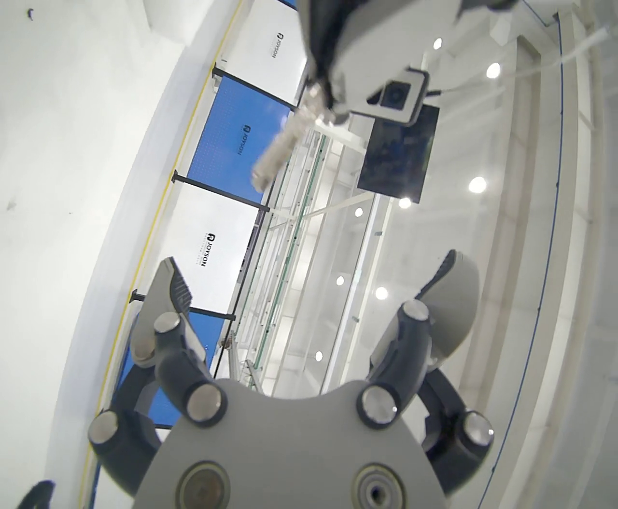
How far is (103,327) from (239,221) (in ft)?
5.564

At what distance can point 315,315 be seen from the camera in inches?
215.34

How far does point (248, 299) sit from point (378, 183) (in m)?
3.459

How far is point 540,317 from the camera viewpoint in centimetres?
297.2

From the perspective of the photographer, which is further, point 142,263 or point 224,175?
point 224,175

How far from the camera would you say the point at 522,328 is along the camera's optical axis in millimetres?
3147

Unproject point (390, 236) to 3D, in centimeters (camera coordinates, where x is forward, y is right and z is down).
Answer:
(464.6, 192.5, -24.1)

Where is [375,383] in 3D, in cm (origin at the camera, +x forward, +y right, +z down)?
(6.1, 2.2, 3.6)

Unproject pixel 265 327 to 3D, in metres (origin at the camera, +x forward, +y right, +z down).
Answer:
(5.128, -0.672, 1.741)

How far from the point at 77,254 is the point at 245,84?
10.834ft

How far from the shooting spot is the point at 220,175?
2.834 metres

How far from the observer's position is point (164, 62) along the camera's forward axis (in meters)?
0.328

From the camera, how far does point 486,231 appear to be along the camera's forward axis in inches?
139.42

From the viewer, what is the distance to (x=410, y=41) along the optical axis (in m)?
0.062

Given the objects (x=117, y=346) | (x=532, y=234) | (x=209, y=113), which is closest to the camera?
(x=117, y=346)

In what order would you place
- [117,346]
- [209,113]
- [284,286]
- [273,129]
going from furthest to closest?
[284,286] > [273,129] > [209,113] > [117,346]

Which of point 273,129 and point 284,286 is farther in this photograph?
point 284,286

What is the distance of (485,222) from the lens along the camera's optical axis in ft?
11.729

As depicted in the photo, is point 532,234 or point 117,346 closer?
point 117,346

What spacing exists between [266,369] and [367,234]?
3.846m

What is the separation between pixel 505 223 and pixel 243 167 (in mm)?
4170

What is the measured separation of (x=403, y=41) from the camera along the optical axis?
6.1 cm

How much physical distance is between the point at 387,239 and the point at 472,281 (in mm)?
4950
